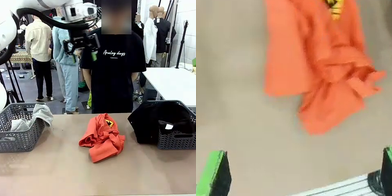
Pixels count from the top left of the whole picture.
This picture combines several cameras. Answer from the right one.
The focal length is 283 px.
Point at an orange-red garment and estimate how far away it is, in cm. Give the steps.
Position in the image: (319, 44)
Endpoints: (265, 64), (361, 25)
Span in pixels = √((361 - 265)² + (64 - 25)²) = 104 px
Actual span ≈ 19.2 cm
Distance = focal length × actual span / span in pixels = 283 × 19.2 / 104 = 52.2 cm
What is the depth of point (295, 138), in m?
0.59
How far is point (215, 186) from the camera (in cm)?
11.3
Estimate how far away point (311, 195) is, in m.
0.79
